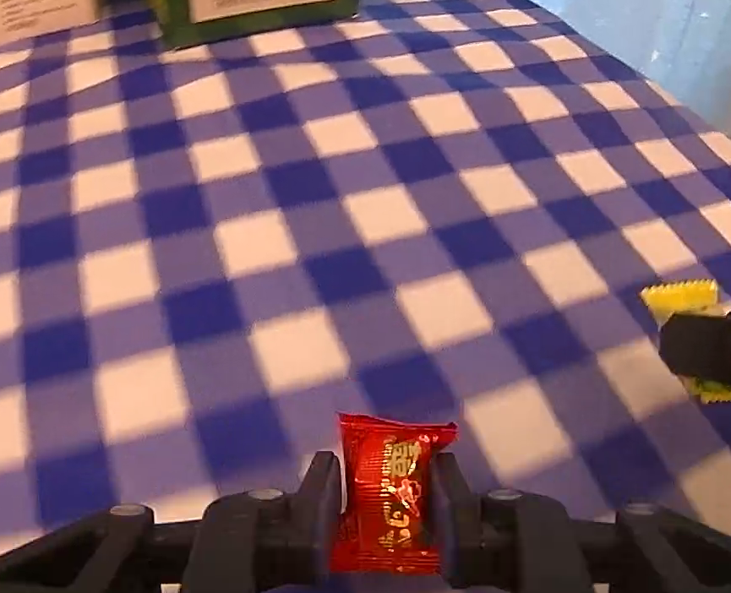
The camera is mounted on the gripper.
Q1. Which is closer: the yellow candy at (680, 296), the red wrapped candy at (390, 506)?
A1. the red wrapped candy

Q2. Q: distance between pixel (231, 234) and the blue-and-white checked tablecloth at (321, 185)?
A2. roughly 47 mm

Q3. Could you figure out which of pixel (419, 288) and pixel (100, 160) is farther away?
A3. pixel (100, 160)

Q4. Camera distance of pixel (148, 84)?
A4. roughly 314 mm

